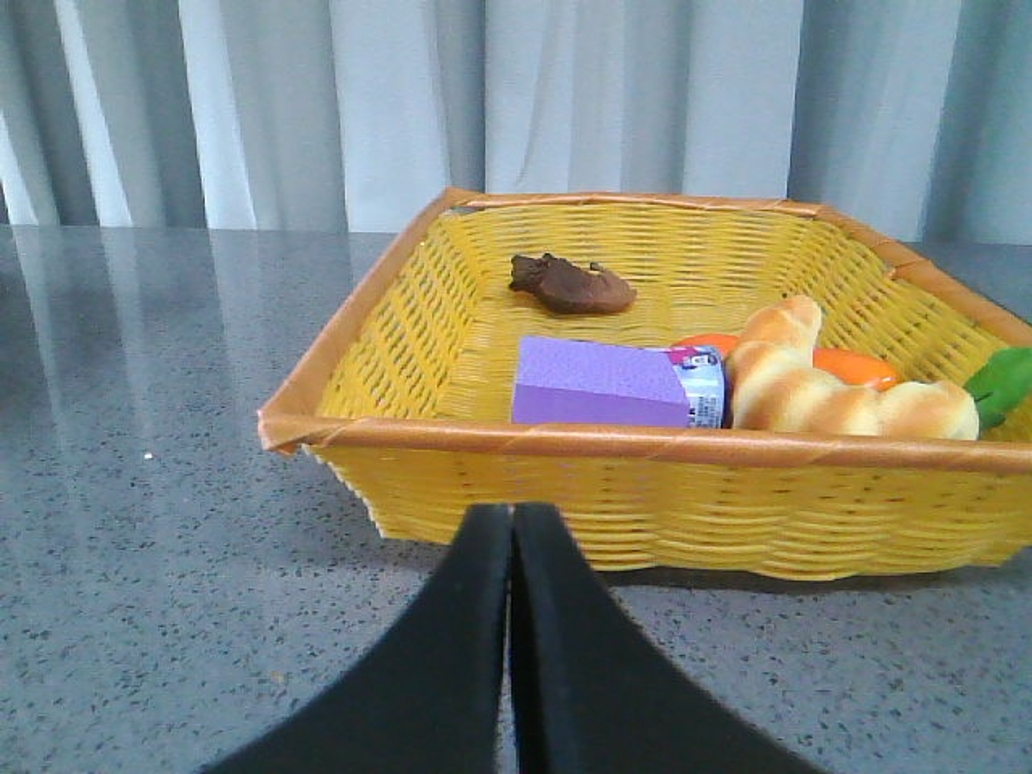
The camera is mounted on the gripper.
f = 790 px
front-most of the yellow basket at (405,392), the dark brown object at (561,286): the yellow basket
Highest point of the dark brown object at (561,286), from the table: 4 centimeters
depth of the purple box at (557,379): 28 centimeters
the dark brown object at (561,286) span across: 3 centimeters
